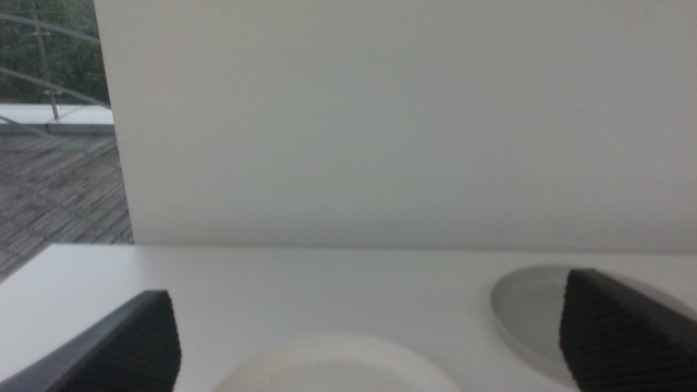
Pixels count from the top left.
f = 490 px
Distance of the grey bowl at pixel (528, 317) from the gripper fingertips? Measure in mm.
Roughly 414 millimetres
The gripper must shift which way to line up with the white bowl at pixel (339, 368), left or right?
Left
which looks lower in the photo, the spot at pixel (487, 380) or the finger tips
The spot at pixel (487, 380)
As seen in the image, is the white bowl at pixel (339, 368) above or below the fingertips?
Below
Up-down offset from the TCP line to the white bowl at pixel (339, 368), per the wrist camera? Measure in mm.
Down: 209 millimetres
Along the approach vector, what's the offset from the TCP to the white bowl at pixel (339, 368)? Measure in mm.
Roughly 234 millimetres
